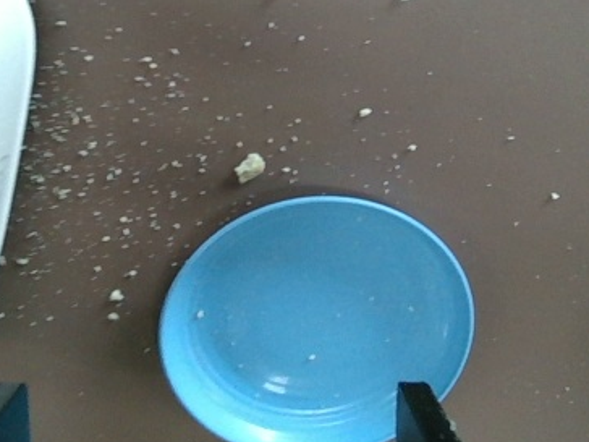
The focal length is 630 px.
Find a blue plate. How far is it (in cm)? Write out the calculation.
Pixel: (319, 301)
Edges: (198, 418), (432, 234)
Span in the image = sqrt((432 - 198)^2 + (418 - 234)^2) = 298 px
Actual span: about 19.4 cm
Depth = focal length * actual span / span in the image = 630 * 19.4 / 298 = 41.0 cm
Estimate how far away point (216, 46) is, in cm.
34.8
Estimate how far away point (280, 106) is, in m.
0.362
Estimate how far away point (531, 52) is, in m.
0.358
